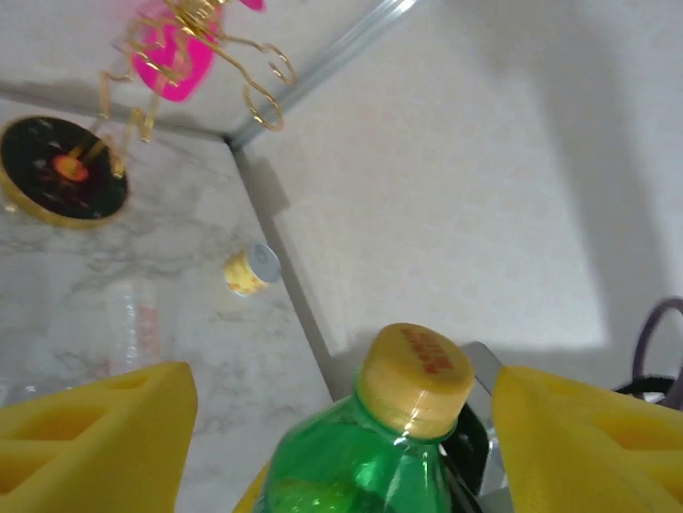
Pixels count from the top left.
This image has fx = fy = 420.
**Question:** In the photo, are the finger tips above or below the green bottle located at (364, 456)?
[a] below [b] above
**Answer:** [b] above

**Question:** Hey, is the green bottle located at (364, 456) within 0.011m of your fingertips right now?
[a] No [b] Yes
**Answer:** [a] No

